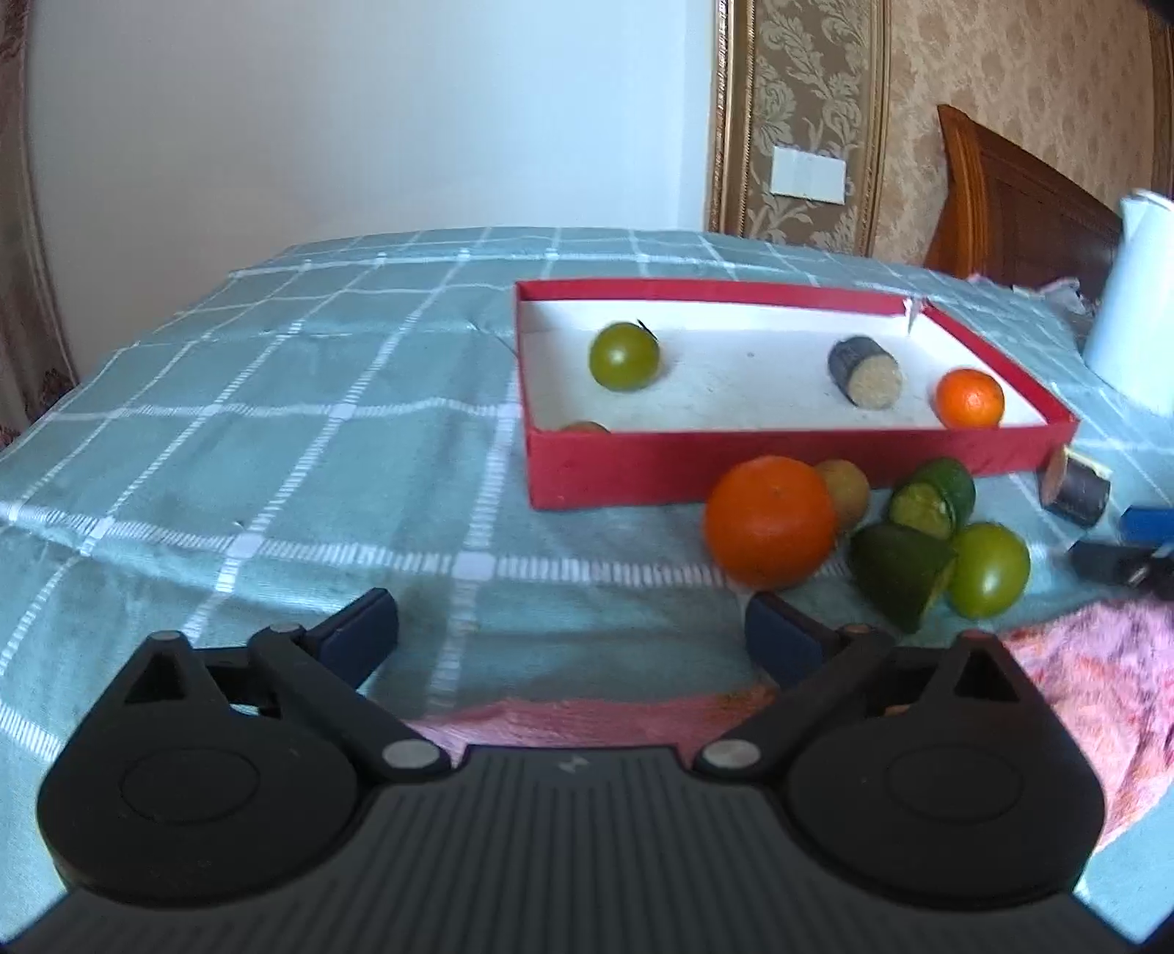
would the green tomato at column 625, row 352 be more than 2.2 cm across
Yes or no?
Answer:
yes
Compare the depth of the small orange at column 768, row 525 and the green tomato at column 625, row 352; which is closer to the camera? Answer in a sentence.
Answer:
Checking the small orange at column 768, row 525 against the green tomato at column 625, row 352, the one with less depth is the small orange.
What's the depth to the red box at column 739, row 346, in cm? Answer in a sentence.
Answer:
In camera coordinates, the red box at column 739, row 346 has a depth of 32.7 cm.
